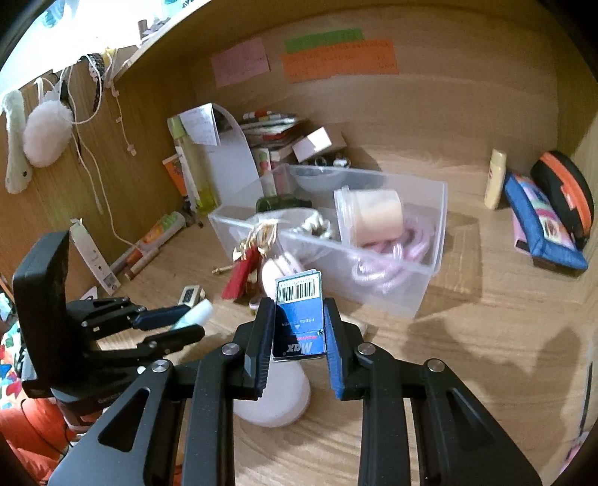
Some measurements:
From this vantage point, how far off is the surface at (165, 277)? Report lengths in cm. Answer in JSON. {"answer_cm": 32.4}
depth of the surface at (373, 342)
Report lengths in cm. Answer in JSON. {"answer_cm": 18.7}
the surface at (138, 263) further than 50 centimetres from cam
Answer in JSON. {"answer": false}
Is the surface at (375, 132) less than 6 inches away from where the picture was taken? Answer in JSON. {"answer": false}
